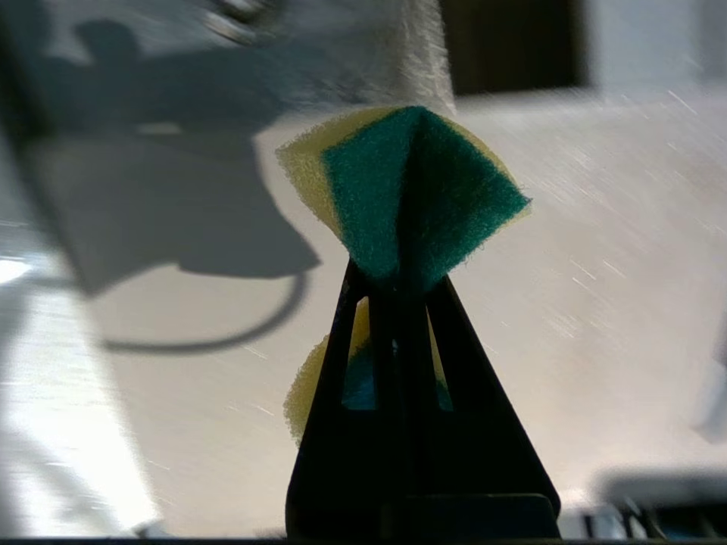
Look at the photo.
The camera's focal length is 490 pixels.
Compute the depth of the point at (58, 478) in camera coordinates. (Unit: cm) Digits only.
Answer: 33.6
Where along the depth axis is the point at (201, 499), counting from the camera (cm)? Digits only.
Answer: 37.9
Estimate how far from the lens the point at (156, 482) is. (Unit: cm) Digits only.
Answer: 36.4
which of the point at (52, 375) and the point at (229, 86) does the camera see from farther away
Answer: point at (229, 86)
